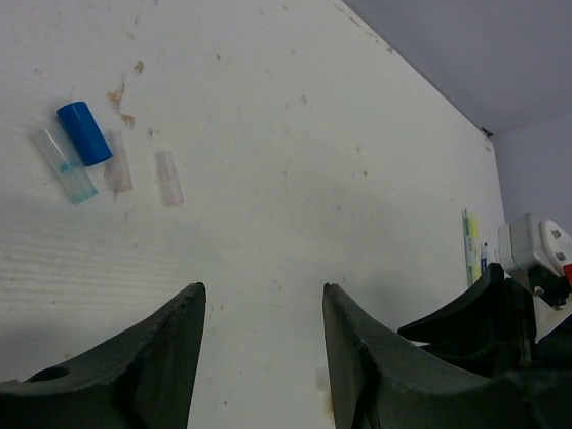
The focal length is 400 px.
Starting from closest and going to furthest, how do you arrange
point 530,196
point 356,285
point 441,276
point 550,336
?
point 550,336
point 356,285
point 441,276
point 530,196

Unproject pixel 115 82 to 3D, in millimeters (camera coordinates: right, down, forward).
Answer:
(-100, -77, 236)

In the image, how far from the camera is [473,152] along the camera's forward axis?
2.416ft

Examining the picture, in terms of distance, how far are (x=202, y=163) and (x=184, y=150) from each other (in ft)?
0.051

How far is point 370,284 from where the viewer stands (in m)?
0.393

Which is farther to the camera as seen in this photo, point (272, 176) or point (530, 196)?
point (530, 196)

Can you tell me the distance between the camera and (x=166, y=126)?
25.6cm

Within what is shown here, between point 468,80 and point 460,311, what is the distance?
50.7 centimetres

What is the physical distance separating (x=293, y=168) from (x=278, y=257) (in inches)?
3.14

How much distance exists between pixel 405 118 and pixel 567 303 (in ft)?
1.134

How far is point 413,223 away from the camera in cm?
49.1

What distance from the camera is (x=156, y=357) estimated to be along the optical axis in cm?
8.5

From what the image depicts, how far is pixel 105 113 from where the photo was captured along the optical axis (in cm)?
22.7

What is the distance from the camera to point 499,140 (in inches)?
35.39

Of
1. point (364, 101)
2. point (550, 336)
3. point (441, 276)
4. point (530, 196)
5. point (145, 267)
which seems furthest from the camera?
point (530, 196)

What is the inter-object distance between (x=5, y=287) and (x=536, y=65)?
759 millimetres

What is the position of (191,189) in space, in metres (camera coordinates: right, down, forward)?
(-0.061, -0.016, 0.261)

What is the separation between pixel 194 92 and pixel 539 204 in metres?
0.798

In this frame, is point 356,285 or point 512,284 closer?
point 512,284

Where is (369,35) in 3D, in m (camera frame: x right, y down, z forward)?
(0.104, -0.223, 0.500)

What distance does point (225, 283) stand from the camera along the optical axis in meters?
0.266

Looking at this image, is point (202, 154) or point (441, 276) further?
point (441, 276)

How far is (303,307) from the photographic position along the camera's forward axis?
31.7 centimetres
